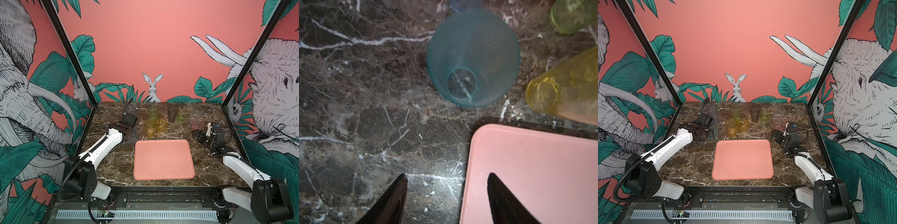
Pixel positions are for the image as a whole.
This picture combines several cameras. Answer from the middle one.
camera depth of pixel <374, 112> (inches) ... 8.9
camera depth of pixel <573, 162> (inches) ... 8.6
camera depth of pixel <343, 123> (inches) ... 8.9
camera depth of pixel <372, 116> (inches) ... 8.9
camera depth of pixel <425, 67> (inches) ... 8.7
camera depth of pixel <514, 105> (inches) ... 8.7
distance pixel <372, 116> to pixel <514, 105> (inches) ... 10.0
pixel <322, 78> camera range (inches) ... 8.8
